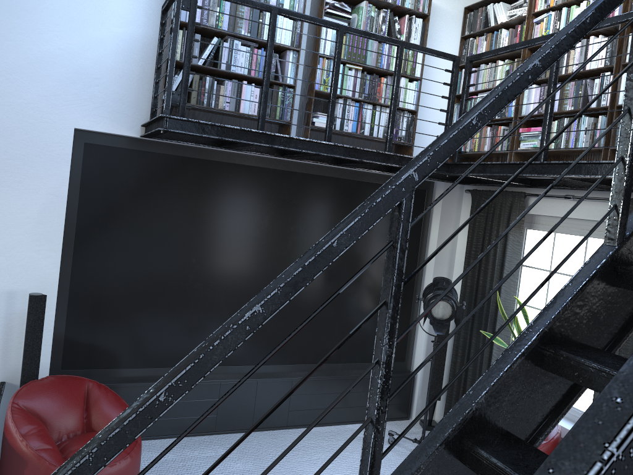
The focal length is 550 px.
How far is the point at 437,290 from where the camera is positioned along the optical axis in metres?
4.54

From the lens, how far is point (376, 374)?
0.95m

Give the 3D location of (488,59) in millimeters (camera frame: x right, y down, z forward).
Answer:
(1579, -1429, 5024)

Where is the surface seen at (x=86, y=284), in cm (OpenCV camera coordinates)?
(-178, 53, 426)

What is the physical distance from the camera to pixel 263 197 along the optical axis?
4.80m

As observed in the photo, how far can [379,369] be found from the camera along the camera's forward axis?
941mm

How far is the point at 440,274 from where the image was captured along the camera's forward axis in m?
5.52

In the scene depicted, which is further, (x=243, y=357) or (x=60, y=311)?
(x=243, y=357)

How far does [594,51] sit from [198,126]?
2902 millimetres

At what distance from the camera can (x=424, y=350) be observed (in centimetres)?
552

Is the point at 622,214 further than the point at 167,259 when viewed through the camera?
No

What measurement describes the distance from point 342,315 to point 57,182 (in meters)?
2.73

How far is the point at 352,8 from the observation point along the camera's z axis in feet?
16.0

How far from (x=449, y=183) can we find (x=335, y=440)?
267 cm

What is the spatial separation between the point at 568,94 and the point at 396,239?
3.83 m

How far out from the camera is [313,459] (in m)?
4.47

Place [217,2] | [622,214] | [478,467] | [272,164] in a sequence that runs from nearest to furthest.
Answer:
[478,467] < [622,214] < [217,2] < [272,164]

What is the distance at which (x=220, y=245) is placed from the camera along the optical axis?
4.68 m

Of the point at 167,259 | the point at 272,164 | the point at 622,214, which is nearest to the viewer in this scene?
the point at 622,214

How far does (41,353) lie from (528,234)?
4129mm

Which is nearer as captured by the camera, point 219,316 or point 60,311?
point 60,311

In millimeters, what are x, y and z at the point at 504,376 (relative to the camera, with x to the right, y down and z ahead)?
(359, 309, 1049)

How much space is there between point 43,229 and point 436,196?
3.58 metres
